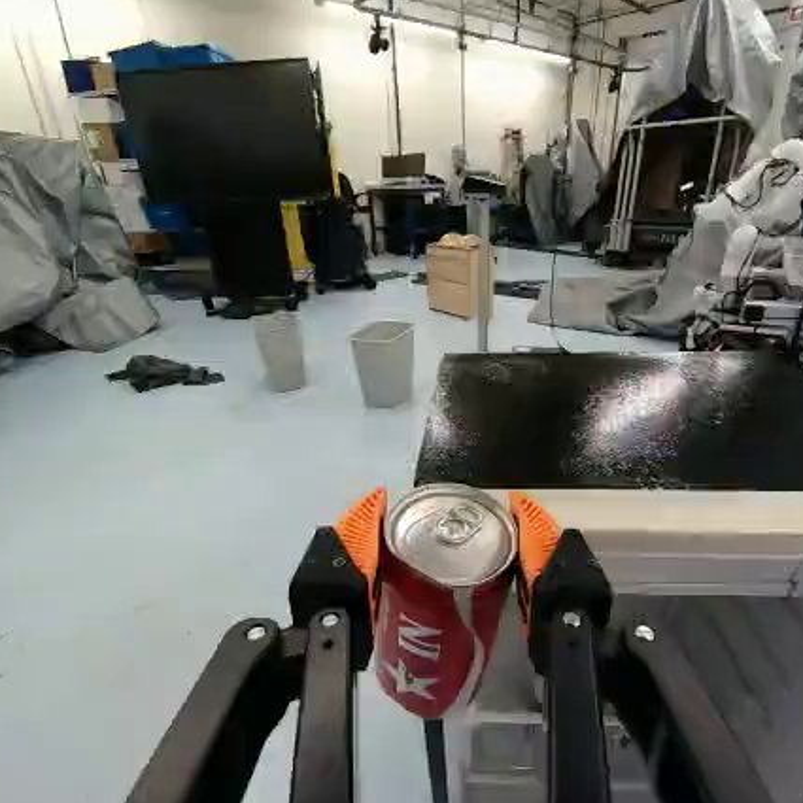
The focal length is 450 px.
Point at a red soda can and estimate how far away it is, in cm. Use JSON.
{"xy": [450, 537], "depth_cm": 17.9}
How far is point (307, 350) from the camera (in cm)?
323.8
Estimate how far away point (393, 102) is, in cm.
626.7
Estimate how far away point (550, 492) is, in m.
0.37
